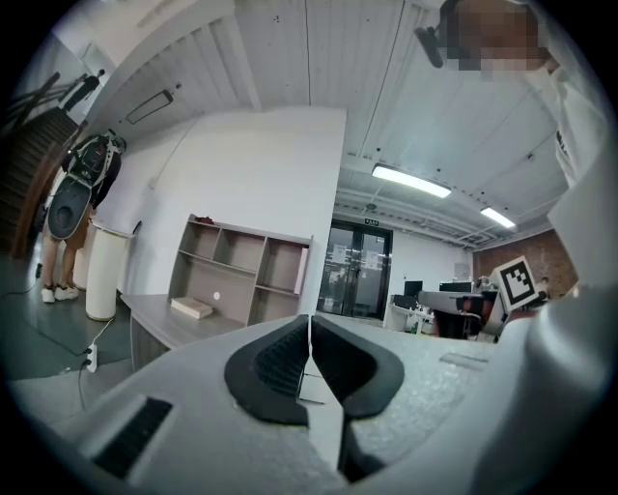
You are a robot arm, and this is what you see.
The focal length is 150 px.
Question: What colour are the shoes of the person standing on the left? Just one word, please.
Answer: White

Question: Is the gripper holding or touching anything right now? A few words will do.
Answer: Nothing that I can see

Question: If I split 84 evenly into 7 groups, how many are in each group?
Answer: Each group has 12.

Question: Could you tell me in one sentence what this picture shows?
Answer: A wide fisheye view over a gripper's dark jaws shows an indoor room with a desk and shelf unit against a white wall, a person standing on the left, another person partly visible at the top right, and a glass door in the background.

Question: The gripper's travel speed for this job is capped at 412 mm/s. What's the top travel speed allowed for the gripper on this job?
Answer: The travel speed is capped at 412 mm/s.

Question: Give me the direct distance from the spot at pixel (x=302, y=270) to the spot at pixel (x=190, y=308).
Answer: 69.6 cm

